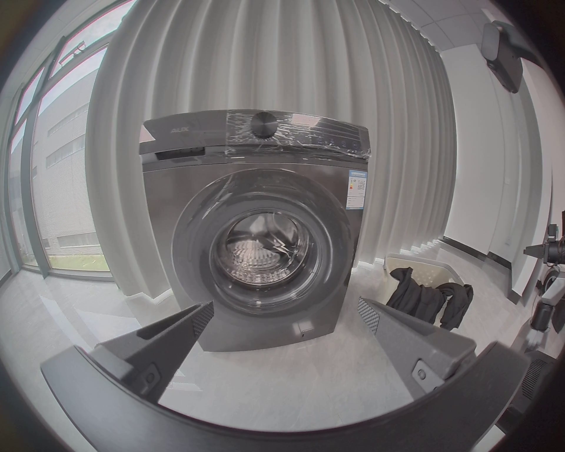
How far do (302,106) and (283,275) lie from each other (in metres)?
0.841

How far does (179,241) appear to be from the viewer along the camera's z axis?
0.307 metres

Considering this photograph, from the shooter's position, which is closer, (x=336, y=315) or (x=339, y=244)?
(x=339, y=244)

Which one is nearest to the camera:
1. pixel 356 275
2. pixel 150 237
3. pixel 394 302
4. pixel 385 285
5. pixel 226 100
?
pixel 394 302

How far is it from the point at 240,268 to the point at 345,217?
14.26 inches

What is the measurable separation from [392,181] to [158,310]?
5.992 feet

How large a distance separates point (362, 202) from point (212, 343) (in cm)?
73.8

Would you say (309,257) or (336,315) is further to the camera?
(336,315)

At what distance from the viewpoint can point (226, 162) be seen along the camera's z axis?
1.004ft

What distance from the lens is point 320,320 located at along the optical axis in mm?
546

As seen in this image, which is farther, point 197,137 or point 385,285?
point 385,285

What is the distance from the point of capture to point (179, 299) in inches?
15.36

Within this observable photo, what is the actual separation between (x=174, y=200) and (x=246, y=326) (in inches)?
16.79

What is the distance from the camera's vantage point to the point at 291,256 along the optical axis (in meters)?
0.506

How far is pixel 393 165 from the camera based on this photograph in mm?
970

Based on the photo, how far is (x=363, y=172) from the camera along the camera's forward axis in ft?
1.263

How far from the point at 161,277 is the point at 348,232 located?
102.8cm

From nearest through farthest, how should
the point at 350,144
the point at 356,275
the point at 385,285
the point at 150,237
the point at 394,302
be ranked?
the point at 350,144 → the point at 394,302 → the point at 385,285 → the point at 150,237 → the point at 356,275

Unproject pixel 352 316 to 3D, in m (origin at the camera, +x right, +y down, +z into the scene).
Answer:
(0.378, 0.490, 0.710)

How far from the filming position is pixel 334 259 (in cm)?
41.2

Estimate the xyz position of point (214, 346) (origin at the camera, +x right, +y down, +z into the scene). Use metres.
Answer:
(-0.271, 0.487, 0.488)

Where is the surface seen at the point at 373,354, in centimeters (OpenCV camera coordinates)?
(40.2, 56.7, 48.2)

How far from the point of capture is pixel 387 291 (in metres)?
0.507
